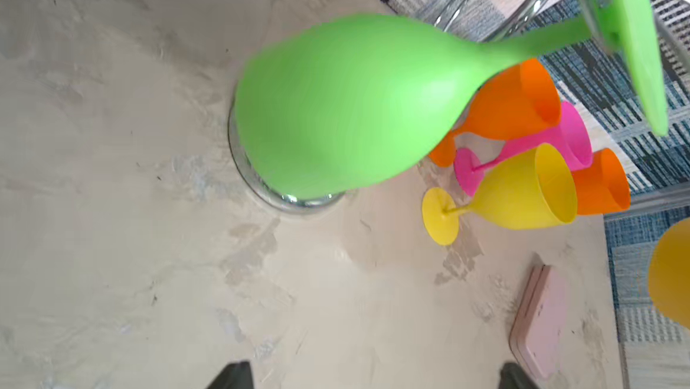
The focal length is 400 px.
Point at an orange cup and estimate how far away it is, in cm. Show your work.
Pixel: (601, 180)
Edges: (596, 152), (605, 213)
Span in the image = √((605 − 596)² + (213 − 152)²) = 62 px
Physical span ≈ 7.9 cm
Distance from the camera = focal length × physical span / span in the image = 400 × 7.9 / 62 = 51.0 cm
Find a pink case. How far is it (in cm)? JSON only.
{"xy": [534, 337], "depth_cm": 55.7}
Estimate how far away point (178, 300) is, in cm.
31.1
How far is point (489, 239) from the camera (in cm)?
60.0
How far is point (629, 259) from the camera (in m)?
0.889
